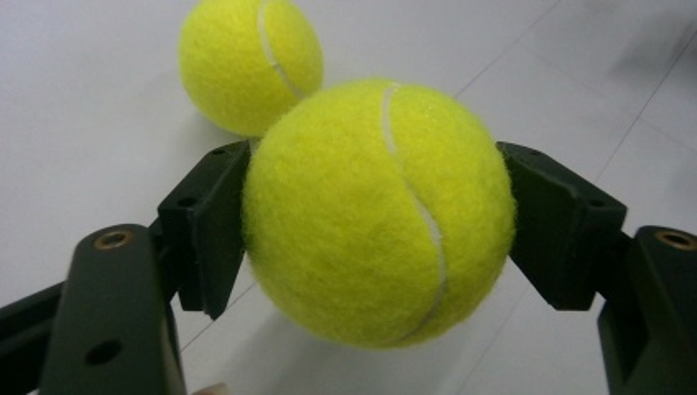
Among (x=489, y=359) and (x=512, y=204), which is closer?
(x=512, y=204)

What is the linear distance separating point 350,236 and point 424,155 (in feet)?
0.08

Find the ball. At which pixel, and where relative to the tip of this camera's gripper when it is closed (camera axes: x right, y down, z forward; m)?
(378,211), offset (0.002, 0.008, -0.033)

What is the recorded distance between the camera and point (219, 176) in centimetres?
8.7

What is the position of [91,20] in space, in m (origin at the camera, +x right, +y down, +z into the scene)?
(-0.156, -0.108, 0.215)

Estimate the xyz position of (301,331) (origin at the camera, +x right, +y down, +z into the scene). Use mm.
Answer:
(-19, 55, 147)

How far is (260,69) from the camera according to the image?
14.3 centimetres

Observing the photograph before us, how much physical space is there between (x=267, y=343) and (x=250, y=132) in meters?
0.09

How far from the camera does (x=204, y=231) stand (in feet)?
0.25

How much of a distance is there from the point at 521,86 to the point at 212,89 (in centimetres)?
19.1

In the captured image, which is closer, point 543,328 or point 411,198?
point 411,198

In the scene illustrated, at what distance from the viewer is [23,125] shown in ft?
0.58

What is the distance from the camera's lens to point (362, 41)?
0.23m

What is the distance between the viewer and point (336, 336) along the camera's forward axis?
0.09 m

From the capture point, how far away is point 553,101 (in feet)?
0.75

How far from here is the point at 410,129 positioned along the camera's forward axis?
7.8cm

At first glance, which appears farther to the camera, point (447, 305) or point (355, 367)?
point (355, 367)

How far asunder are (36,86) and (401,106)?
8.34 inches
